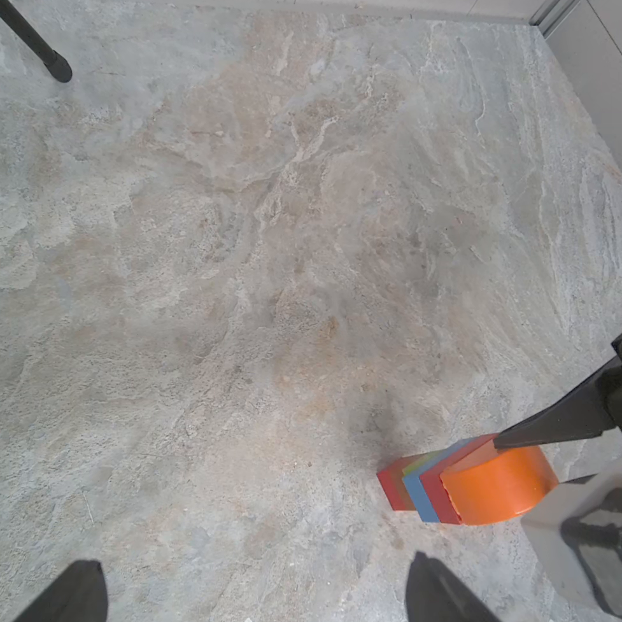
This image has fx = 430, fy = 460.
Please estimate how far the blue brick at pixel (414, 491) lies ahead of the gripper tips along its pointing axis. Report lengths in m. about 0.165 metres
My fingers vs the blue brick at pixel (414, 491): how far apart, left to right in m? right by 0.113 metres
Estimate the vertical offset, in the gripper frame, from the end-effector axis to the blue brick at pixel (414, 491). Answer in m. down by 0.149 metres
